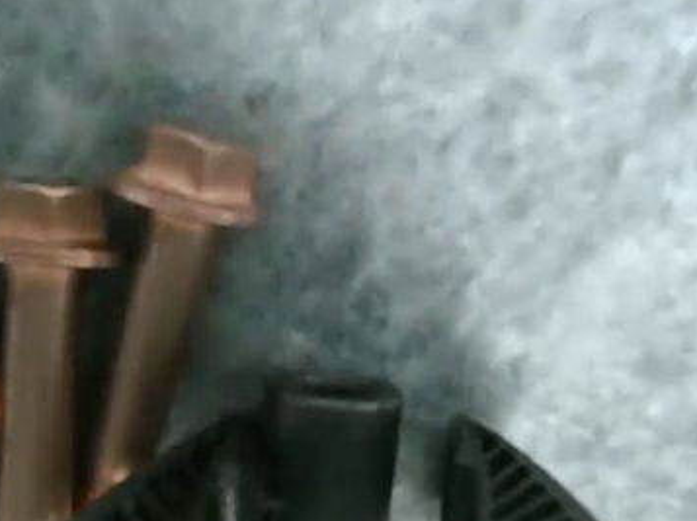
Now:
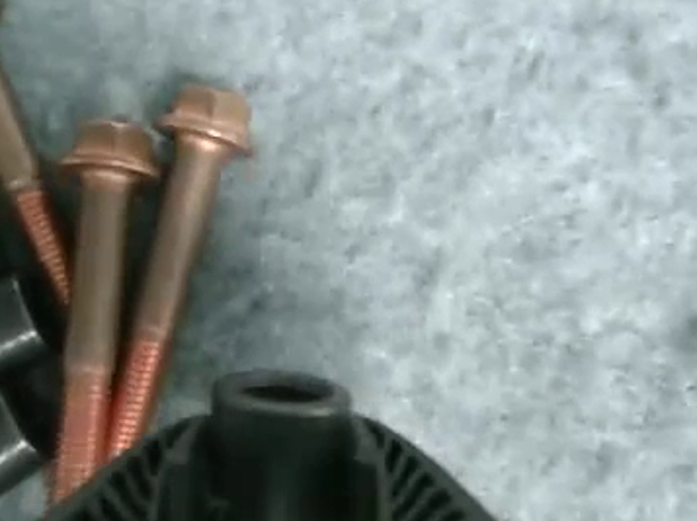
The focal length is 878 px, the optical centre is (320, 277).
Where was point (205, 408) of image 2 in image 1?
out of view
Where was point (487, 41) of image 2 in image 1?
[620, 39]
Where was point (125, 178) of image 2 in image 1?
[69, 273]
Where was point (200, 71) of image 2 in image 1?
[178, 71]
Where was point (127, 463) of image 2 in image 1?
on the gripper
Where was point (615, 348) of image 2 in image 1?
out of view
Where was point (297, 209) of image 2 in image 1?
[324, 291]
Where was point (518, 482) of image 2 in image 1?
out of view
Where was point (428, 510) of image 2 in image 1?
on the gripper
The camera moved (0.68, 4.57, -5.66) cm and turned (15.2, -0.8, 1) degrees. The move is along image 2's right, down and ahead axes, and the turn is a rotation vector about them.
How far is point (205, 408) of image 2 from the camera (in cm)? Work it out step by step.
Match in image 1: out of view, so can't triangulate
Depth by eye ≈ 16.5 cm
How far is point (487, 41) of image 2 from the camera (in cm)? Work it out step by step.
Match in image 1: (620, 39)
Lens distortion: small
With the camera's turn undone = (620, 39) rotated by (-15.2, 0.8, -1) degrees = (621, 272)
Disparity in y = 272 - 41 = 231 px
Pixels from centre = 272 - 277 = -5 px
Depth = (focal length * move down - pixels from centre * move ahead) / disparity = (878 * 4.57 - (-5) * (-5.66)) / 231 = (4012.46 - 28.3) / 231 = 3984.16 / 231 = 17.2 cm
